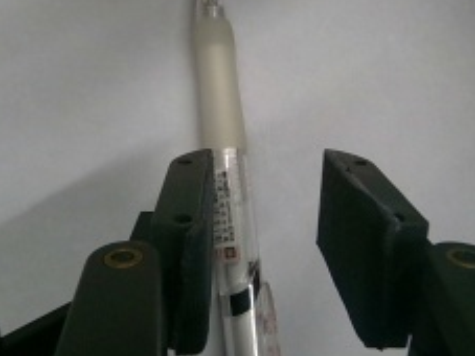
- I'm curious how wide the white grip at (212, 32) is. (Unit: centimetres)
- About 1 cm.
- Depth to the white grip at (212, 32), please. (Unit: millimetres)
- About 128 mm.
